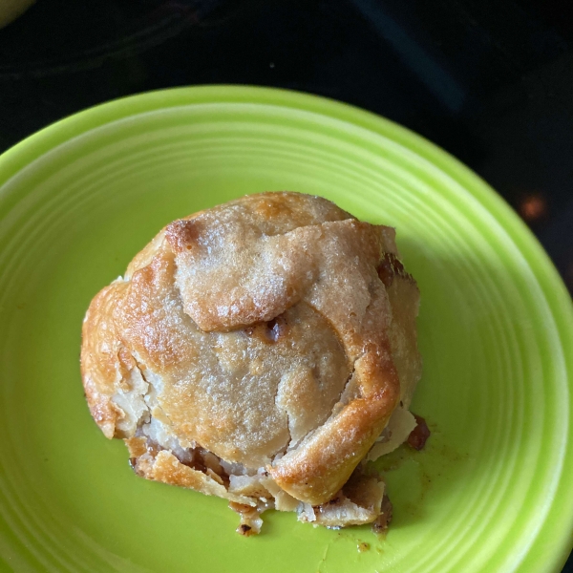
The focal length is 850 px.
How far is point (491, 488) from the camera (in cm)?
24.8
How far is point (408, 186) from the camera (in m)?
0.30
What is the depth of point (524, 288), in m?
0.28
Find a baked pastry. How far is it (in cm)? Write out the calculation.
Location: (259, 359)
Endpoints: (87, 313), (411, 396)
Span in pixels = √((411 − 87)² + (396 − 313)²) = 334 px
Physical span ≈ 9.2 cm
Depth = focal length × physical span / span in pixels = 850 × 9.2 / 334 = 23.4 cm
